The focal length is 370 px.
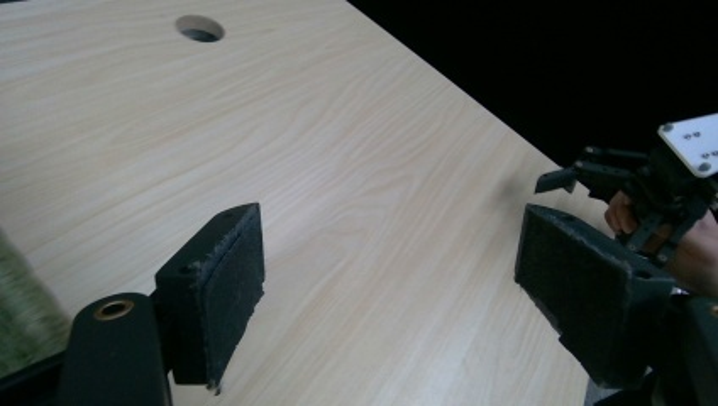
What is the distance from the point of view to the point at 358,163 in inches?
14.58

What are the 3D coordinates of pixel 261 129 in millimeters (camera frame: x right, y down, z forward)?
(-93, -70, 349)

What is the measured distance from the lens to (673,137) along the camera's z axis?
0.306 meters

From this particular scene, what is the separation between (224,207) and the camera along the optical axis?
0.943 feet

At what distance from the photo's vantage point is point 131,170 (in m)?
0.278

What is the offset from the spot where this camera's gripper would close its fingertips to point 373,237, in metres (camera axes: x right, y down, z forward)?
(0.003, 0.023, 0.210)

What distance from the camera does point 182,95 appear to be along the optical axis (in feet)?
1.108

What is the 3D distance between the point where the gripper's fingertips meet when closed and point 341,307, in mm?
179

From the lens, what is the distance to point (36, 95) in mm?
287

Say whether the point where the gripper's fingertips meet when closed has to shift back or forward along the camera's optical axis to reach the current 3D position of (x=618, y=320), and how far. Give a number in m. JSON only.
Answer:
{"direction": "back", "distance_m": 0.046}

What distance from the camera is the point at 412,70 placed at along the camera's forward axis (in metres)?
0.510

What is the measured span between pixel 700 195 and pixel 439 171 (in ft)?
0.744

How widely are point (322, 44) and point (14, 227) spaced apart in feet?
1.197

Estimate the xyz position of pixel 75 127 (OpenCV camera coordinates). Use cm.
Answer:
(-22.0, -5.9, 28.3)

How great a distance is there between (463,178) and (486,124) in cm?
12.8

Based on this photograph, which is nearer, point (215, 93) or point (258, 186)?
point (258, 186)

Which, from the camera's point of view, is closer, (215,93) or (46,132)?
(46,132)

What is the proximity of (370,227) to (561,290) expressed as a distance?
0.249m

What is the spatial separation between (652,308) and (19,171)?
0.340m

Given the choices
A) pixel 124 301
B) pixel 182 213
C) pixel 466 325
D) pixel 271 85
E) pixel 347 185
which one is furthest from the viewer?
pixel 271 85

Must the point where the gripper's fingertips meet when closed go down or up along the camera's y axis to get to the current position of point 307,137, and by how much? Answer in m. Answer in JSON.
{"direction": "up", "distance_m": 0.072}

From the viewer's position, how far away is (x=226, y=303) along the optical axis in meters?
0.075

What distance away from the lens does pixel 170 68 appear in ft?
1.155

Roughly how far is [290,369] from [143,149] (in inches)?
8.05

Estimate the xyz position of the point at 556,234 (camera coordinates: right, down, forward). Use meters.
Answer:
(0.046, 0.007, 0.085)

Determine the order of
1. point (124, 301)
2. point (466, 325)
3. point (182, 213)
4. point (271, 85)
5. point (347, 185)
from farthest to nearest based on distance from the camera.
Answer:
1. point (271, 85)
2. point (347, 185)
3. point (466, 325)
4. point (182, 213)
5. point (124, 301)

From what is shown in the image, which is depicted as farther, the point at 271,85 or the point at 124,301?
the point at 271,85
